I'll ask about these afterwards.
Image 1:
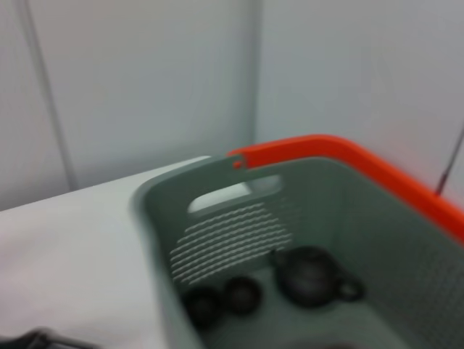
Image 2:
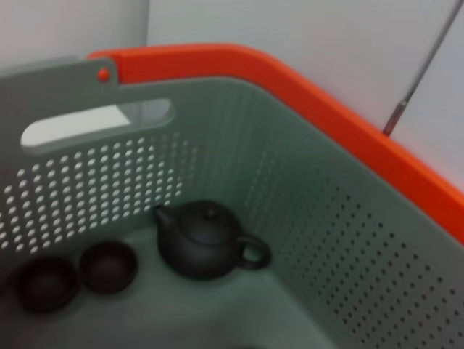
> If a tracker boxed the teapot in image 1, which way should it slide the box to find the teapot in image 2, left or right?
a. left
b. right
a.
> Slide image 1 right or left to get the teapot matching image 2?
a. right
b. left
b.
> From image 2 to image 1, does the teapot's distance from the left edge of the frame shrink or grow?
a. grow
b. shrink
a.
